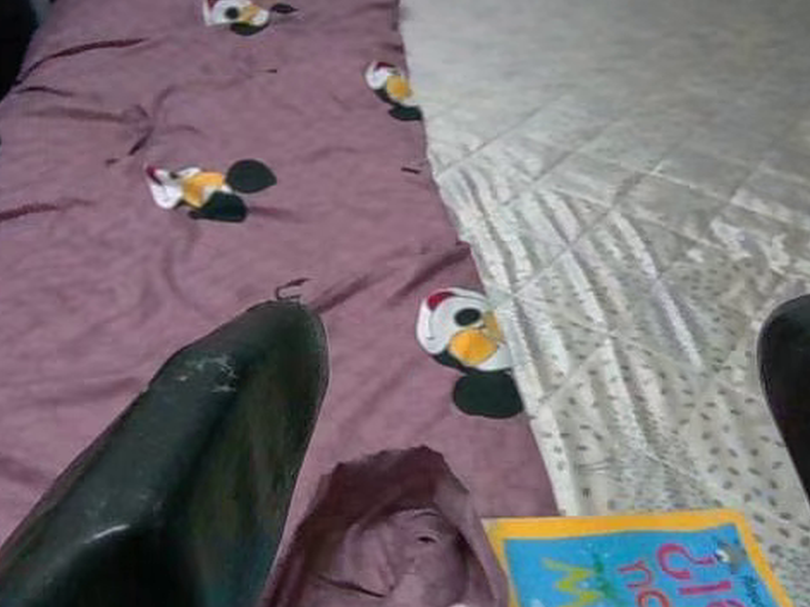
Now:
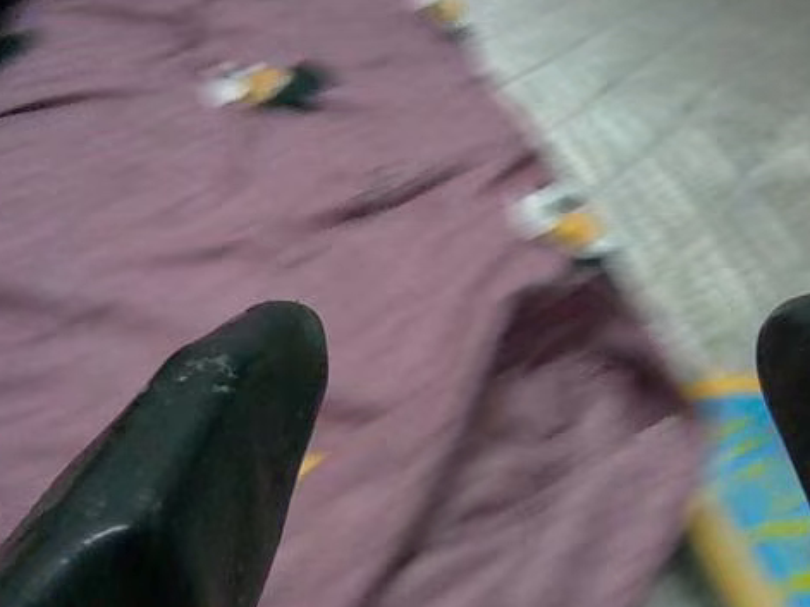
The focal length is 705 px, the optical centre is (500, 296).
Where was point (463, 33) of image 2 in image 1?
[404, 118]
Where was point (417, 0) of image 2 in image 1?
[366, 83]
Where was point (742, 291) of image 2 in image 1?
[631, 407]
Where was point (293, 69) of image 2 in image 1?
[229, 170]
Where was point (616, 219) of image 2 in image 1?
[517, 328]
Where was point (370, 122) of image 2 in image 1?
[291, 230]
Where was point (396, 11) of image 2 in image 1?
[344, 95]
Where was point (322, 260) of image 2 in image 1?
hidden
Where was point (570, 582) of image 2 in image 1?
out of view
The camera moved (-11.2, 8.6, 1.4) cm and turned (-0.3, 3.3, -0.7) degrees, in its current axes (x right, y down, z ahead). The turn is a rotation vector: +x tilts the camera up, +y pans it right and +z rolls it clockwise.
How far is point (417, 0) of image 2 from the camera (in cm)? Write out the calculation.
Match in image 1: (366, 83)
Lens distortion: small
With the camera's turn undone = (366, 83) rotated by (0.3, -3.3, 0.7) degrees = (326, 74)
Parallax in x = 326 - 417 = -91 px
Pixels from centre = 326 - 500 = -174 px
Depth = (focal length * move right - pixels from centre * move ahead) / parallax = (705 * (-11.2) - (-174) * 1.4) / (-91) = (-7896 - (-243.6)) / (-91) = -7652.4 / (-91) = 84.1 cm
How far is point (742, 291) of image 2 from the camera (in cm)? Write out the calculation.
Match in image 1: (631, 407)
Lens distortion: small
With the camera's turn undone = (631, 407) rotated by (0.3, -3.3, 0.7) degrees = (588, 404)
Parallax in x = 588 - 742 = -154 px
Pixels from centre = 588 - 500 = 88 px
Depth = (focal length * move right - pixels from centre * move ahead) / parallax = (705 * (-11.2) - 88 * 1.4) / (-154) = (-7896 - 123.2) / (-154) = -8019.2 / (-154) = 52.1 cm
